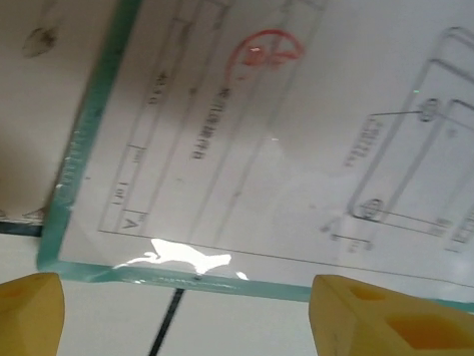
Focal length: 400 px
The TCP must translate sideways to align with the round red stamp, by 22 millimetres right.
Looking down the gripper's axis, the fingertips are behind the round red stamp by 41 millimetres.
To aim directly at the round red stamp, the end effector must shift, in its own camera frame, up.
